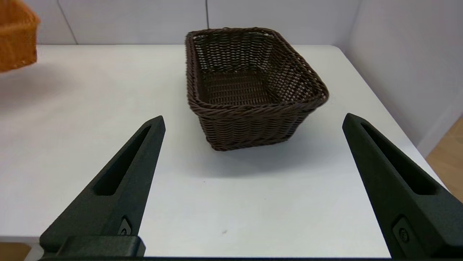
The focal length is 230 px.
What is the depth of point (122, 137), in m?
0.389
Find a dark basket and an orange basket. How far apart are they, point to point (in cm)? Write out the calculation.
Dark basket: at (258, 90), depth ≈ 48.4 cm
Orange basket: at (20, 51), depth ≈ 45.0 cm
Difference in the image plane ≈ 46.9 cm
Depth difference = 48.4 − 45.0 = 3.4 cm
Distance = √(difference in the image plane² + depth difference²) = √(46.9² + 3.4²) = 47.0 cm
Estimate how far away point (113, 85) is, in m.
0.525
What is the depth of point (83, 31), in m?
0.673
